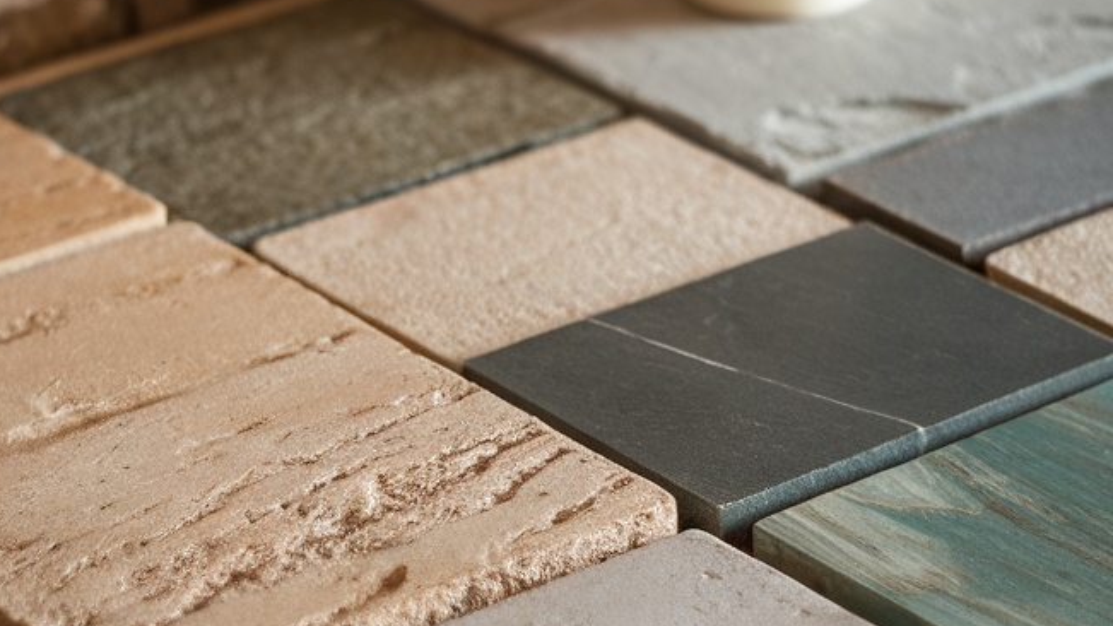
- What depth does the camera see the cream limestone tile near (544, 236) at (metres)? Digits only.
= 1.5
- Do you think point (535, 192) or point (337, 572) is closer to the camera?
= point (337, 572)
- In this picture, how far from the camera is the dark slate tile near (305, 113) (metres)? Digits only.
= 1.7
